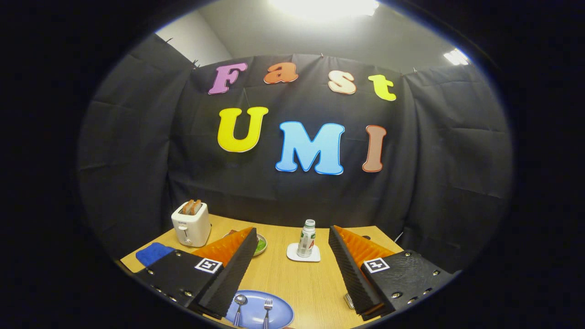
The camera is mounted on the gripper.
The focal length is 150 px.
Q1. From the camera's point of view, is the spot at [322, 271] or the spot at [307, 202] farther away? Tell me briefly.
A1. The spot at [307, 202] is further.

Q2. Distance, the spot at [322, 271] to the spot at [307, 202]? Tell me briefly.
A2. About 42.4 centimetres.

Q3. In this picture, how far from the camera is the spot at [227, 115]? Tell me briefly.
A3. Maybe 74.4 centimetres.

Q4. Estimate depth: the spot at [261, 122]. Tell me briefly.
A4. 74.0 centimetres or so.

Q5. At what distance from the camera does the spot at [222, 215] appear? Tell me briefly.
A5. I'd estimate 82.1 centimetres.

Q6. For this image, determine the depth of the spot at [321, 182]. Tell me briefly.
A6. Roughly 75.8 centimetres.

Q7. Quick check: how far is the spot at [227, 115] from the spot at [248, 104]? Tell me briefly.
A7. The distance is about 14.2 centimetres.

